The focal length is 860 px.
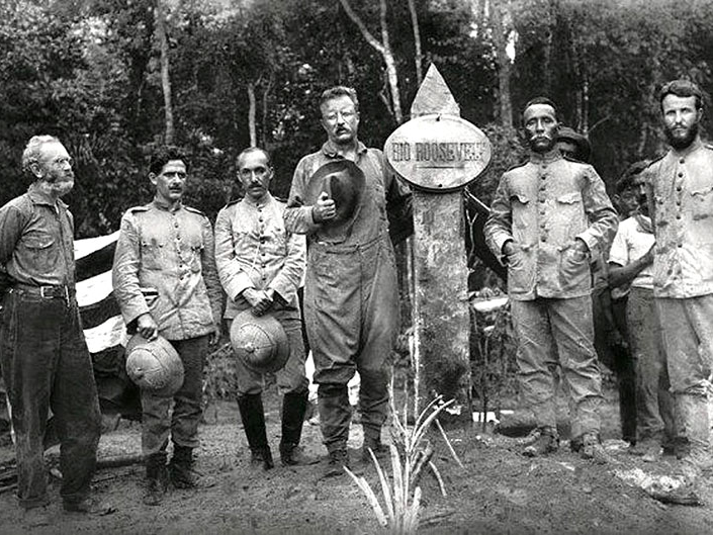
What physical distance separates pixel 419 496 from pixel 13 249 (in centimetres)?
279

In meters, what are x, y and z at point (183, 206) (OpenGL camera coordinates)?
(-1.13, 0.40, -5.59)

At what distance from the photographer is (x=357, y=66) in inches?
697

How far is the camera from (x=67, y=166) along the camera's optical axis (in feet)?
16.7

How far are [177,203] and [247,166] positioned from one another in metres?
0.52

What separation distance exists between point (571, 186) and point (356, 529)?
247cm

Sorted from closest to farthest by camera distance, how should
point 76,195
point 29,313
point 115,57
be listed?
point 29,313, point 76,195, point 115,57

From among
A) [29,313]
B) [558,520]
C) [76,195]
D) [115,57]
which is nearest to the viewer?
[558,520]

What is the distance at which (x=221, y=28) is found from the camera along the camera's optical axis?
16058 mm

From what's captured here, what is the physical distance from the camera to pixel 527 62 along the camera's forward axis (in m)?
16.7

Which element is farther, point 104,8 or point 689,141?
point 104,8

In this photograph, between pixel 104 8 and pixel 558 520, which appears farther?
pixel 104 8

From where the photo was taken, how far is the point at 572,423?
5150mm

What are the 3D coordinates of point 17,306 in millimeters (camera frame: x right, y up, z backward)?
(-1936, -225, -4873)

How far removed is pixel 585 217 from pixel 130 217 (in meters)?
2.79

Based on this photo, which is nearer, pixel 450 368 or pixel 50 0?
pixel 450 368

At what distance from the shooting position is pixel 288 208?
17.1ft

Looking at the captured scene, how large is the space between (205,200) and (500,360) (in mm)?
7085

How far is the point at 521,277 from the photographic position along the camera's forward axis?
521cm

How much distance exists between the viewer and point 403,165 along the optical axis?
5066mm

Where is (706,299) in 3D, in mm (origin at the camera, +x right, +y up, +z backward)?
(1997, -185, -4955)

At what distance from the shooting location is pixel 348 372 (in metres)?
4.97

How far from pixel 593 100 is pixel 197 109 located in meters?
7.48
